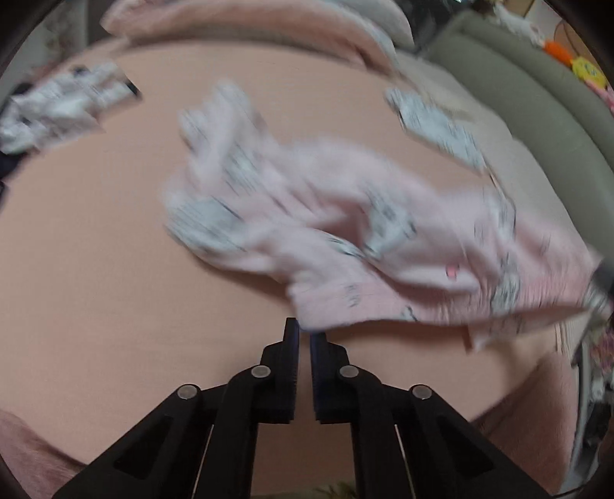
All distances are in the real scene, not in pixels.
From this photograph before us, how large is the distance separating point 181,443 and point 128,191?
0.206 m

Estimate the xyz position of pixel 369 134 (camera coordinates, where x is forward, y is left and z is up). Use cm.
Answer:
(30.2, -8.9, 16.5)

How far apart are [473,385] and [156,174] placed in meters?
0.362

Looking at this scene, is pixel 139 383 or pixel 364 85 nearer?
pixel 139 383

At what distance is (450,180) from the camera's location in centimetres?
30.9

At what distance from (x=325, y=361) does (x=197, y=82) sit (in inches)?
16.68

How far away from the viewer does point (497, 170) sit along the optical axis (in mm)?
400

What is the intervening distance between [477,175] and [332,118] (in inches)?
12.34

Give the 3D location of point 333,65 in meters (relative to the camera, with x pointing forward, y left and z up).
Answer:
(0.468, -0.069, 0.471)

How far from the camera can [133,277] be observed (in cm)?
13.2

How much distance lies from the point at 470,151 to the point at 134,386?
1.973 ft

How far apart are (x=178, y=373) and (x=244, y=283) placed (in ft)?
0.245

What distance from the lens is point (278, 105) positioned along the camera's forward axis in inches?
11.20

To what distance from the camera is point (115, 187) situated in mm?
163

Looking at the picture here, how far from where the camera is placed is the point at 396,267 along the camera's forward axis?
0.129 meters

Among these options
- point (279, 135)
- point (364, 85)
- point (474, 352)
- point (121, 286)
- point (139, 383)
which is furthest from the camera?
point (364, 85)

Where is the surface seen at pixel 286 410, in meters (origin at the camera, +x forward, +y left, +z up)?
(0.061, 0.006, -0.049)

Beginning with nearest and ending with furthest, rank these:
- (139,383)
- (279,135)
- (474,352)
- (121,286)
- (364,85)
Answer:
(139,383), (121,286), (474,352), (279,135), (364,85)

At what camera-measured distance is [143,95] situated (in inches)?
9.76

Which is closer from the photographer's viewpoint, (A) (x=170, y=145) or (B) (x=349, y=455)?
(B) (x=349, y=455)

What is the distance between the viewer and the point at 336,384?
2.85 inches

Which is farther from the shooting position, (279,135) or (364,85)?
(364,85)

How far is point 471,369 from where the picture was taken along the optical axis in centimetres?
16.6
